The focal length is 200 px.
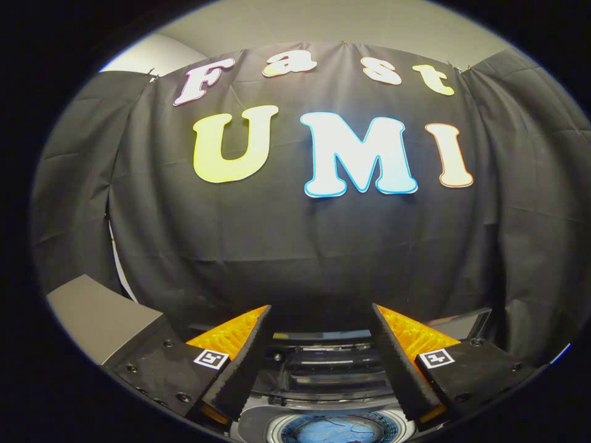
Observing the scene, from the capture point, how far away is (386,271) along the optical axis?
0.550 m

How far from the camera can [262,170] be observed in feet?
1.940

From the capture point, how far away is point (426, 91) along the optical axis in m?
0.541

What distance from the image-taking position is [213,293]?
634 mm

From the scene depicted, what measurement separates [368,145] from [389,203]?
208 mm

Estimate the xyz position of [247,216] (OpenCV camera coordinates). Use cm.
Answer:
(-14.5, -1.9, 59.3)

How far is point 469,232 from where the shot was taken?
0.541 metres

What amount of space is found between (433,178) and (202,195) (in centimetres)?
76.5

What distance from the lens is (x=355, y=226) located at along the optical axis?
0.540 m

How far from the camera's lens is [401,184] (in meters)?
0.526

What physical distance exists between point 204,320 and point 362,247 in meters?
0.685

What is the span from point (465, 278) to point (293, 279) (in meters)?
0.681

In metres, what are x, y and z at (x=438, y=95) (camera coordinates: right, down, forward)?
(0.582, -0.655, 0.534)

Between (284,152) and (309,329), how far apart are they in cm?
65.8

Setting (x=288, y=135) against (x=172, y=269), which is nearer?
(x=288, y=135)

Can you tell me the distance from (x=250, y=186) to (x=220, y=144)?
218 mm

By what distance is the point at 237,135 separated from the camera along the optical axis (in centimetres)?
61.0

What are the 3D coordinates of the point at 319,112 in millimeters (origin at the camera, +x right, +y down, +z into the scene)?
(57, -376, 522)

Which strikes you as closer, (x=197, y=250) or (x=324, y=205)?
(x=324, y=205)

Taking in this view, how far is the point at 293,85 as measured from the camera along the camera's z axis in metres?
0.594

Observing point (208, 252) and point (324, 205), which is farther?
point (208, 252)
